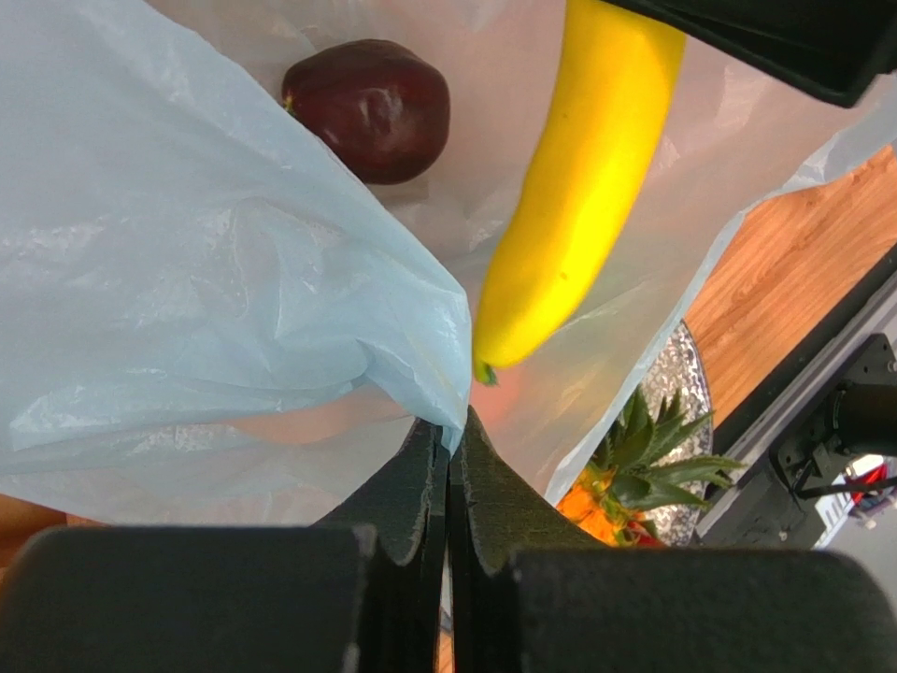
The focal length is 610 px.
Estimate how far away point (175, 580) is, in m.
0.032
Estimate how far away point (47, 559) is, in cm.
3.2
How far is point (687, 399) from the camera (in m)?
0.442
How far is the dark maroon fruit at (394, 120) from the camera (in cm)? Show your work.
Real span ≈ 7.8 cm
Opposite edges: (320, 51), (436, 160)
Apparent span = sqrt((436 - 320)^2 + (160 - 51)^2) = 159 px
Depth = focal length * real span / apparent span = 610 * 7.8 / 159 = 29.9 cm
